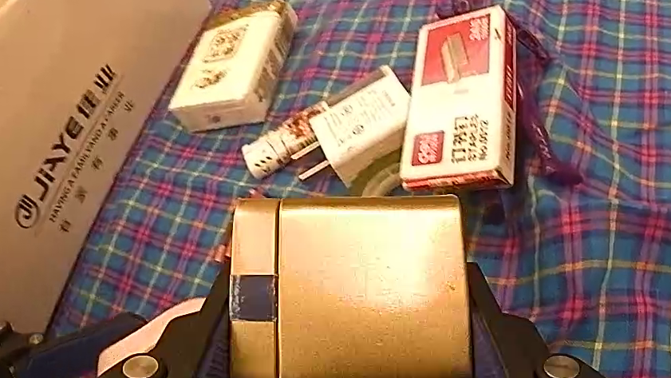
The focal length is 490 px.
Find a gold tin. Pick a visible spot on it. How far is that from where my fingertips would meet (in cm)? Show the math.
Where the fingertips would meet: at (354, 281), depth ≈ 12.9 cm
Gold tin: at (350, 299), depth ≈ 9.8 cm
Forward = object depth - fingertip depth = 9.8 - 12.9 = -3.1 cm
Right of the fingertips ≈ -0.1 cm
Down from the fingertips ≈ -0.5 cm
Distance = sqrt(forward^2 + right^2 + down^2) = sqrt((-3.1)^2 + (-0.1)^2 + (-0.5)^2) = 3.1 cm
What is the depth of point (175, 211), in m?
0.233
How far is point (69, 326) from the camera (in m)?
0.207
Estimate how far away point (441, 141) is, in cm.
16.7
